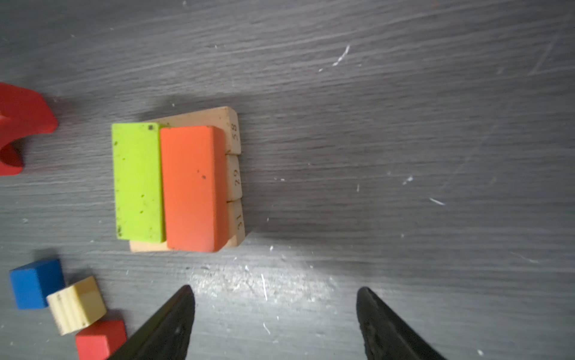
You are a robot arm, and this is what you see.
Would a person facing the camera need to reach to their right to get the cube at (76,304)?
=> yes
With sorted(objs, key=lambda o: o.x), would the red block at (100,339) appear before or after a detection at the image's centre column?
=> before
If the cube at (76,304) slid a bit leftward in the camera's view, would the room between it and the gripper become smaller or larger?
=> larger
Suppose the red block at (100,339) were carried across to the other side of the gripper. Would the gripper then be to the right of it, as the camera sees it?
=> no
